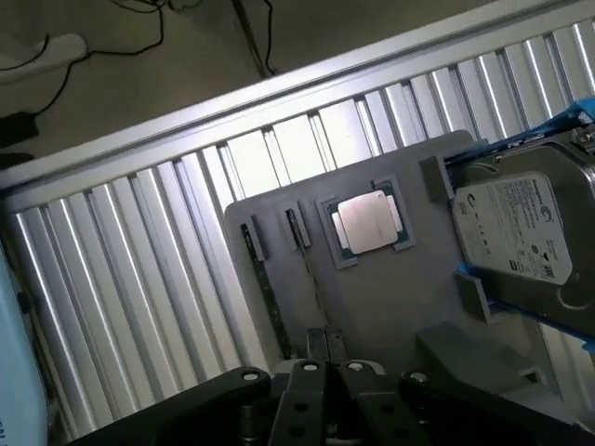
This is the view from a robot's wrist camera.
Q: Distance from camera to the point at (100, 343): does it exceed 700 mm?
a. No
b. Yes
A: a
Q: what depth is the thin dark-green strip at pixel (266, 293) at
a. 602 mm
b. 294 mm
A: b
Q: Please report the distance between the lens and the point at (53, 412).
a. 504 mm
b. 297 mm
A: b
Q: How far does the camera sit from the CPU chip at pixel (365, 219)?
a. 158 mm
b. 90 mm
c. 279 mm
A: c
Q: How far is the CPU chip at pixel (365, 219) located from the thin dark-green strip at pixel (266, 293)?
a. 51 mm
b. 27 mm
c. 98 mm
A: c
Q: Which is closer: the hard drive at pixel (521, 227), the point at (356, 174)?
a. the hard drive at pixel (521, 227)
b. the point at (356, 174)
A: a
